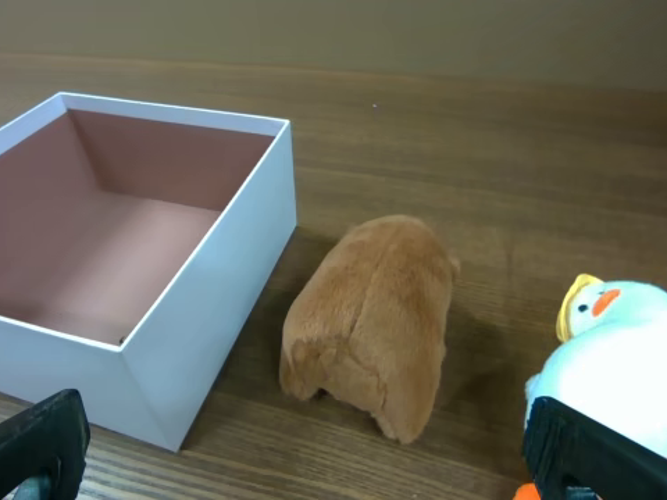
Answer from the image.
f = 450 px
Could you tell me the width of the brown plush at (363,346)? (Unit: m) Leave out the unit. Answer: 0.071
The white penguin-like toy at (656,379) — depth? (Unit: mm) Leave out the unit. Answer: 166
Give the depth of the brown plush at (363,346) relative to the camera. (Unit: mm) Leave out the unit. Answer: 196
